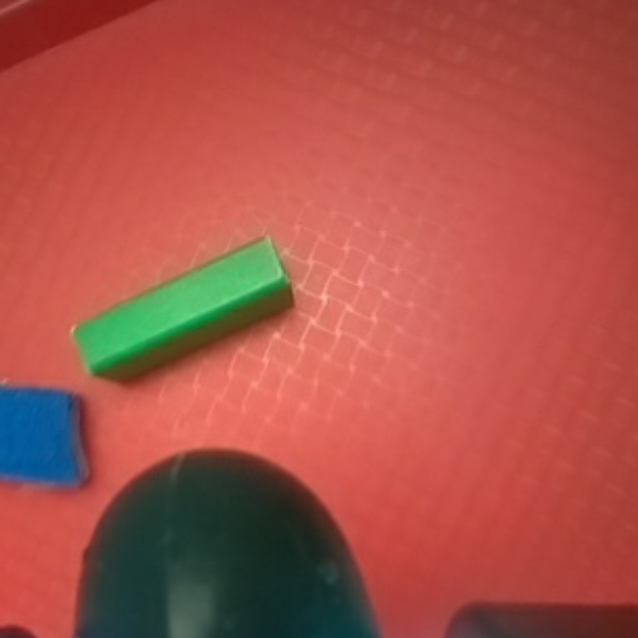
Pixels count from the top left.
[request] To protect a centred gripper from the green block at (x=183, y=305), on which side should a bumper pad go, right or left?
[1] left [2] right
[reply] [1]
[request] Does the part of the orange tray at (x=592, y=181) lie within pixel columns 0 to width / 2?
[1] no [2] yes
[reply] [1]
